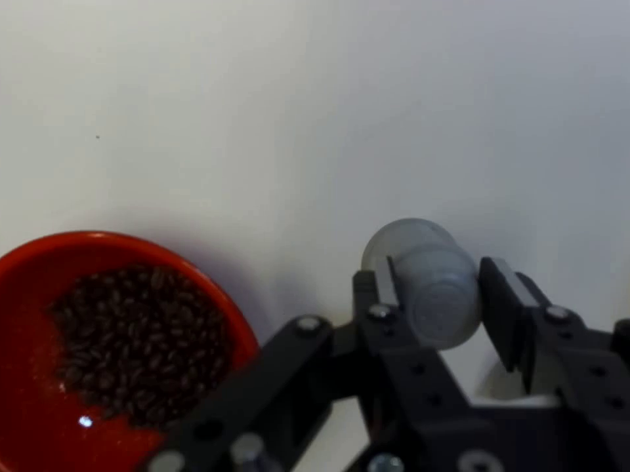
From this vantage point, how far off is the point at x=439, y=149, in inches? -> roughly 10.4in
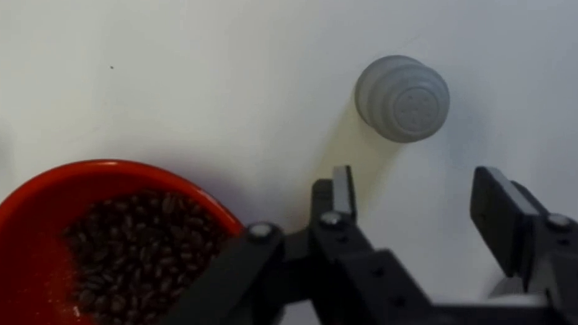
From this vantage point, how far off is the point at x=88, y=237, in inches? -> roughly 11.4in
